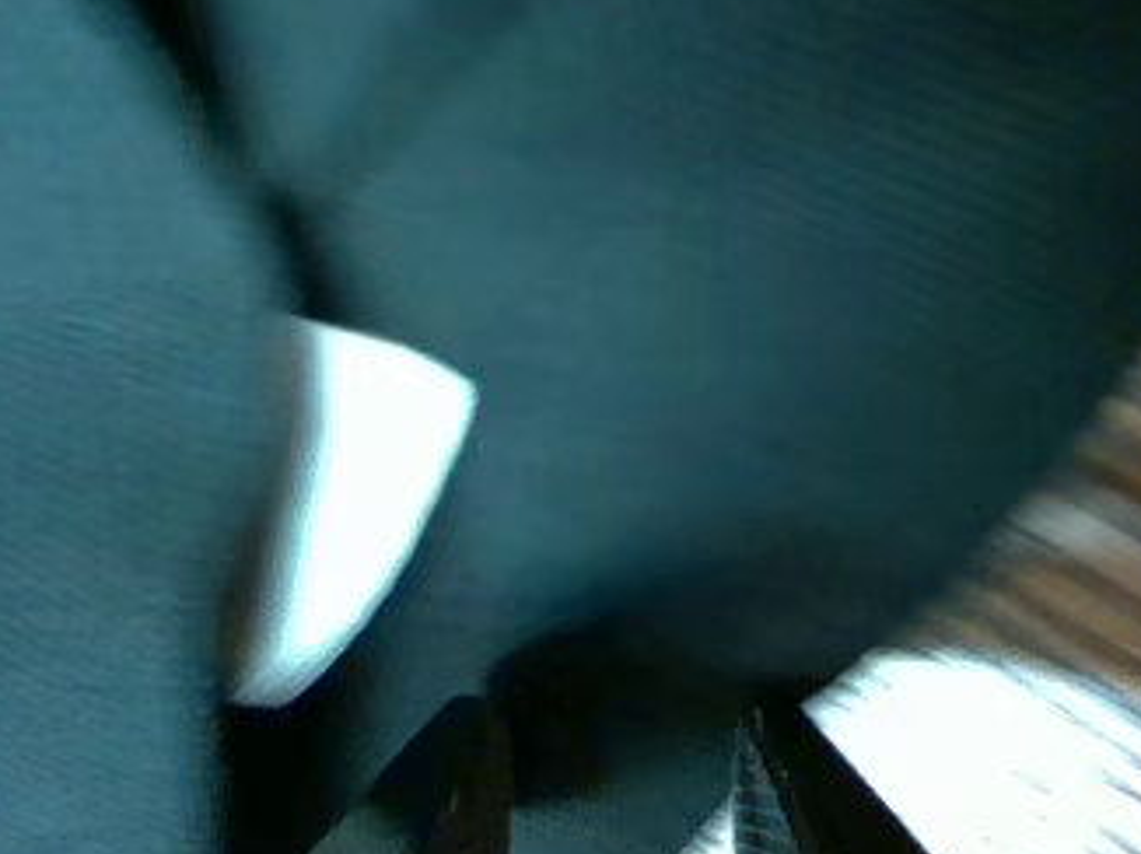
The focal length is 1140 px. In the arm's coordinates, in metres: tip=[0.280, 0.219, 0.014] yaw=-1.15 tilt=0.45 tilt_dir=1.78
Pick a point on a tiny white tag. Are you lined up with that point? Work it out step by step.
Tiny white tag: pixel (390, 400)
Going straight down, the gripper lands at: (684, 664)
Error right in the picture ≈ -0.031 m
Error up in the picture ≈ 0.022 m
Picture right, in the arm's axes = (cos(yaw), sin(yaw)) = (cos(-1.15), sin(-1.15)) = (0.408, -0.913)
Picture up, in the arm's axes = (-sin(yaw), cos(yaw)) = (0.913, 0.408)
Move = error right * picture right + error up * picture up = -0.031 * (0.408, -0.913) + 0.022 * (0.913, 0.408) = (0.007, 0.037) m
Target = tip + move = (0.280, 0.219) + (0.007, 0.037) = (0.287, 0.256) m
Distance to move = sqrt(0.007^2 + 0.037^2) = 0.038 m
Lined up (within 0.02 m)? 0.038 >= 0.02, so no
